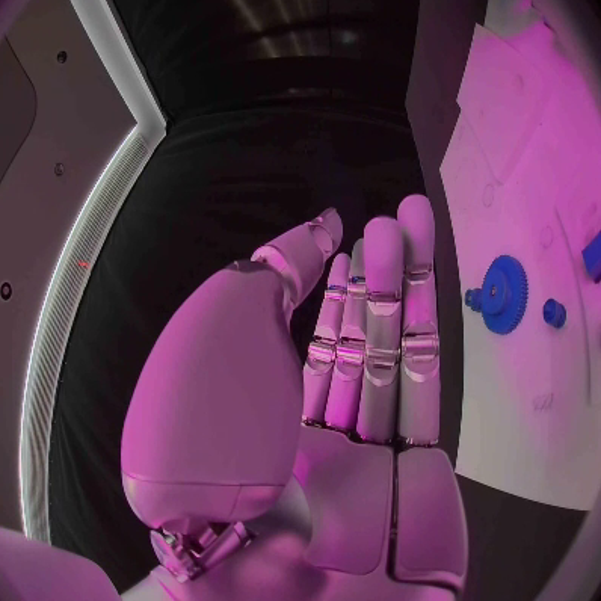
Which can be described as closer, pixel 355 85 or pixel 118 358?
pixel 118 358

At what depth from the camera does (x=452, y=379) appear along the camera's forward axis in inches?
9.13

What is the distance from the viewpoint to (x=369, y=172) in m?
0.79

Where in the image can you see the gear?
(503,292)

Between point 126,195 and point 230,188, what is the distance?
3.537ft

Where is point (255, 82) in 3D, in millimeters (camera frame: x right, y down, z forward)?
(-276, -1190, 1071)

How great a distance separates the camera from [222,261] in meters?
0.75

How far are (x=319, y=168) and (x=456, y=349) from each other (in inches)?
31.77

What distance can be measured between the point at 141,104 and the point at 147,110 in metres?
0.07

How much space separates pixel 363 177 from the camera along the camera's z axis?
30.95 inches

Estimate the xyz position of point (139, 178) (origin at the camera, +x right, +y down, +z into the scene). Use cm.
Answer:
(-124.7, -78.2, 119.3)

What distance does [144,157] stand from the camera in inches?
49.28

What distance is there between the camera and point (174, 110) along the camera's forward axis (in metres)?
1.31

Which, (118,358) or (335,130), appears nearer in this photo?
(118,358)

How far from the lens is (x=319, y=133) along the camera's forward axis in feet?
3.02

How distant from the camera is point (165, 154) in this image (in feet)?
3.95

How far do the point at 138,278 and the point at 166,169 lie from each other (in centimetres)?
70.2
